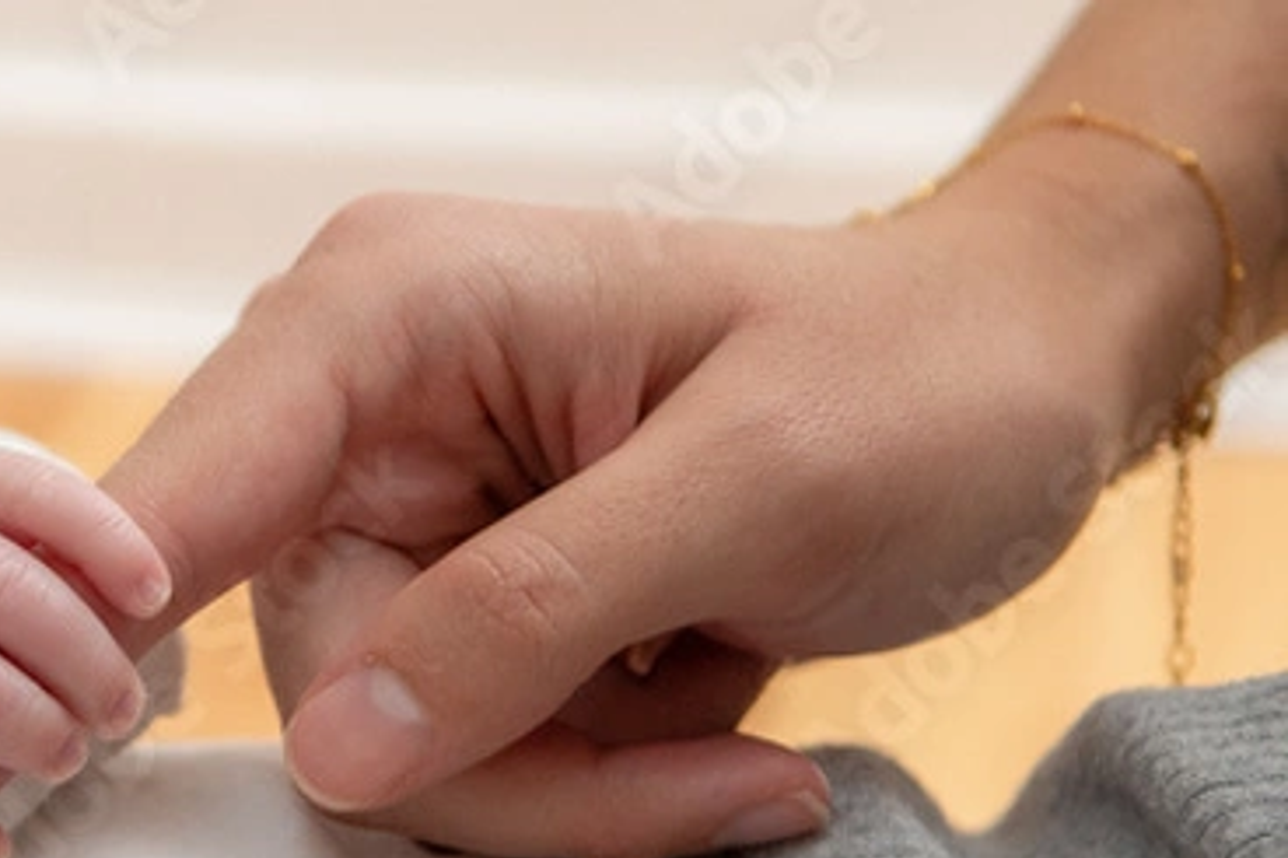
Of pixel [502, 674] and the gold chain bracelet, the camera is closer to pixel [502, 674].
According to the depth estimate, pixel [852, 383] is 36.9 cm from the camera.
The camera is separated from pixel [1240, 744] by 34.9 cm.
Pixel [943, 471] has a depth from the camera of 37.2 cm.
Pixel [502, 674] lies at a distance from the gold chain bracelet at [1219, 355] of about 12.1 cm.
